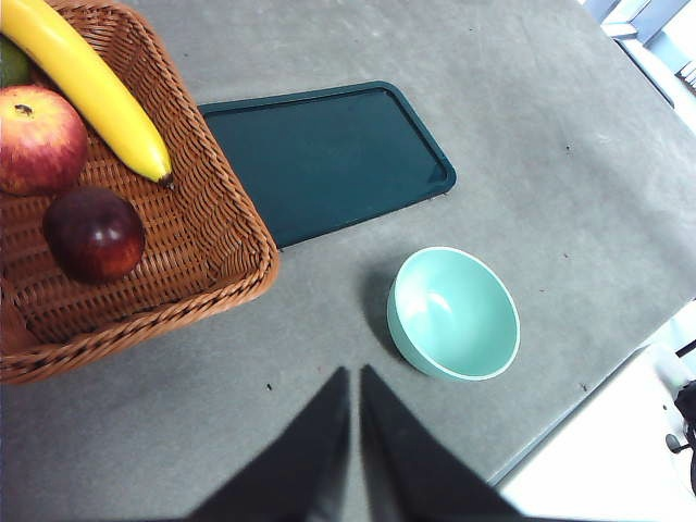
- How far is the point at x=680, y=492 to the bowl at x=452, y=314?
- 284 mm.
- Give me the range from the camera to the apple at x=39, y=139.
- 323 mm.
- Next: the point at x=483, y=290 or the wicker basket at x=222, y=268, which is closer to the camera?
- The wicker basket at x=222, y=268.
- Along the viewing direction, how far away is the bowl at x=452, y=314?
- 472 mm.
- Depth-wise, the point at x=497, y=34 or the point at x=531, y=143: which comes first?
- The point at x=531, y=143.
